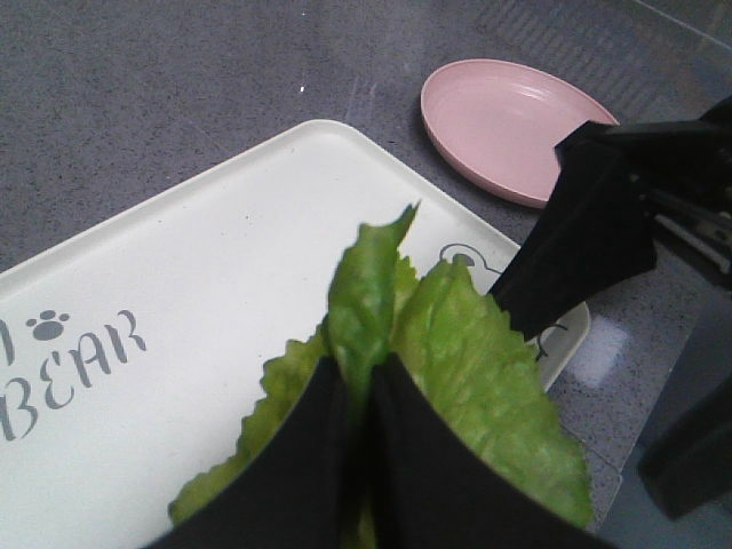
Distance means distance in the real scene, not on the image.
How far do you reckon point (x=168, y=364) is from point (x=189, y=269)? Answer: 0.067 meters
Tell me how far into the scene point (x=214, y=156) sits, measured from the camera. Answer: 0.437 meters
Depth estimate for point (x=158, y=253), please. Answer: 0.363 meters
